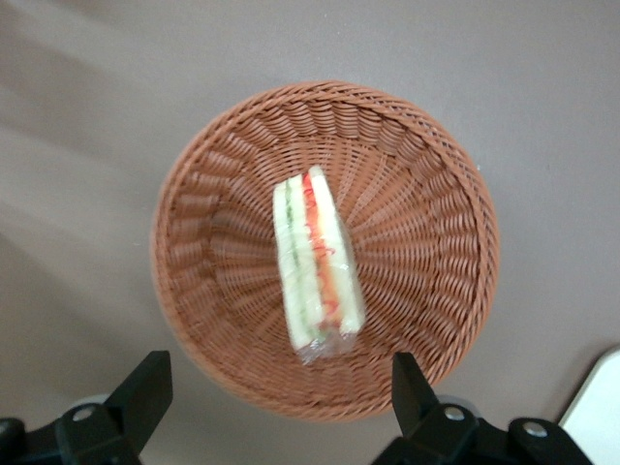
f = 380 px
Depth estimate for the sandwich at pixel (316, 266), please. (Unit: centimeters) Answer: Roughly 27.2 centimetres.
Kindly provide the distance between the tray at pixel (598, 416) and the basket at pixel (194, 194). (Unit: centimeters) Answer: My estimate is 44.9 centimetres.
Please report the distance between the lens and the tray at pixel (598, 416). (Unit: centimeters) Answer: The tray at pixel (598, 416) sits about 37.5 centimetres away.
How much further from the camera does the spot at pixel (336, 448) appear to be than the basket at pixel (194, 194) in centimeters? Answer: By about 7.2 centimetres.
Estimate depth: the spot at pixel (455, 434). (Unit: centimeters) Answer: Close to 9.5 centimetres.
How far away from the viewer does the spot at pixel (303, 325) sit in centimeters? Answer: Looks like 25.5 centimetres.
